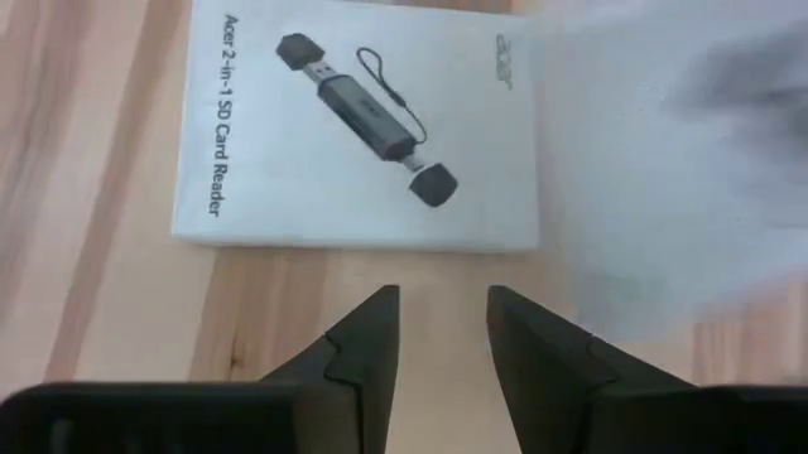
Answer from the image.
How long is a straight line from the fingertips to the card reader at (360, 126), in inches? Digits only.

2.5

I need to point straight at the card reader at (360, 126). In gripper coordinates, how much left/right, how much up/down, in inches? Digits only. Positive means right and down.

[-1.0, -1.6]

